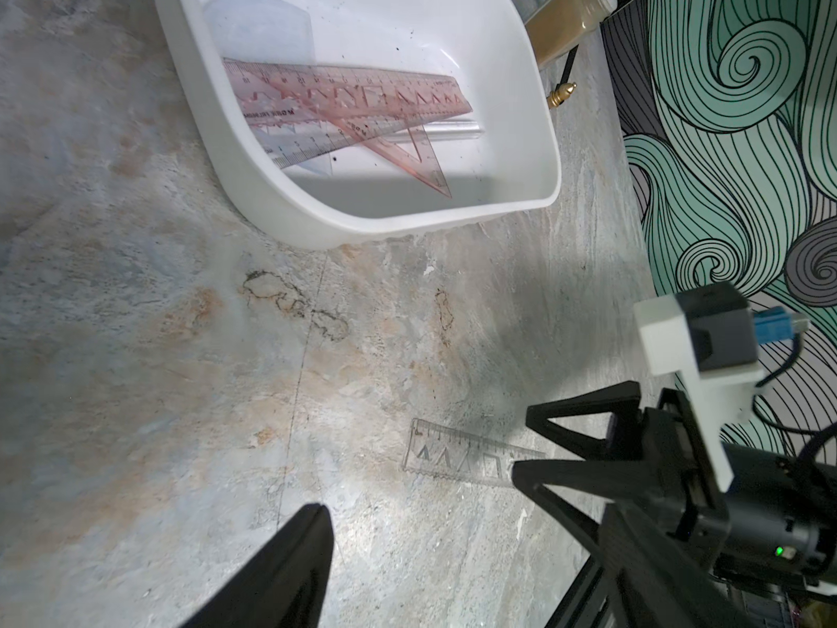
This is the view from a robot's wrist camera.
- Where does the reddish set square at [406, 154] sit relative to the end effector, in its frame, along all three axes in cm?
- Left by 4.2 centimetres, up by 7.4 centimetres, forward by 20.4 centimetres.
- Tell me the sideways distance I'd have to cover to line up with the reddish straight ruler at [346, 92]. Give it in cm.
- Left by 7.4 centimetres.
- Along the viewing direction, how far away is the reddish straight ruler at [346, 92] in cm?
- 21.5 centimetres.
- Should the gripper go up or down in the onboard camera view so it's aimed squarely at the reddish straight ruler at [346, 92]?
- Up.
